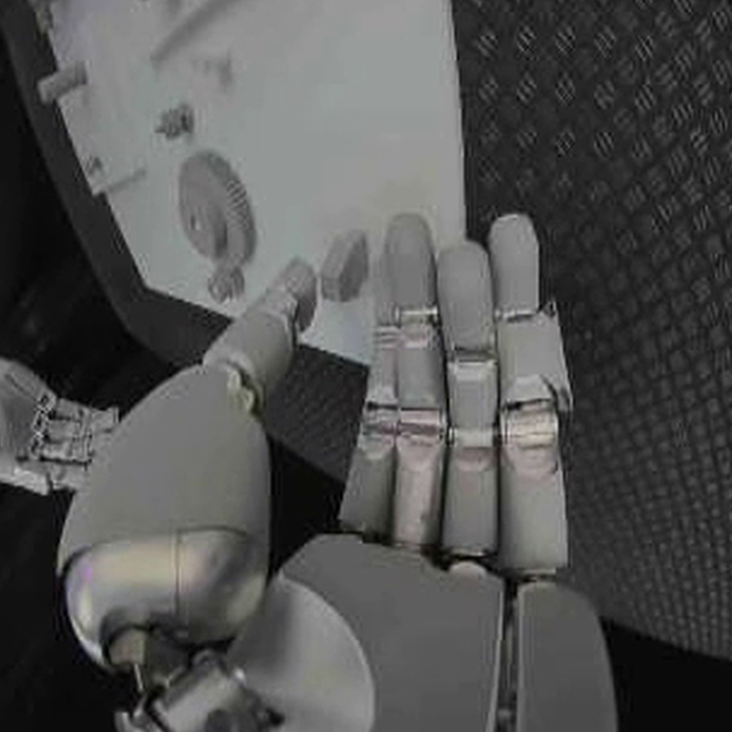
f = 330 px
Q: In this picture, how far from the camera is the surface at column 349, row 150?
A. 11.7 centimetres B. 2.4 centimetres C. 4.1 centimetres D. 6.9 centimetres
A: A
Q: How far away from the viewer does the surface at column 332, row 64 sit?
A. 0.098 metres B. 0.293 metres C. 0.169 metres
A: A
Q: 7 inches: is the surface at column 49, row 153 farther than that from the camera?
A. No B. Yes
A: B
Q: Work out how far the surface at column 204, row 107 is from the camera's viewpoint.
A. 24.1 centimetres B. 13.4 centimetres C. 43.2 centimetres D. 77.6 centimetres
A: B
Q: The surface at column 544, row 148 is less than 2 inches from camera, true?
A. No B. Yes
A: A
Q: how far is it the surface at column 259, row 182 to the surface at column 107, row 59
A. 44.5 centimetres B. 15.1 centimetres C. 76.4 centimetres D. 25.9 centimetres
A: B
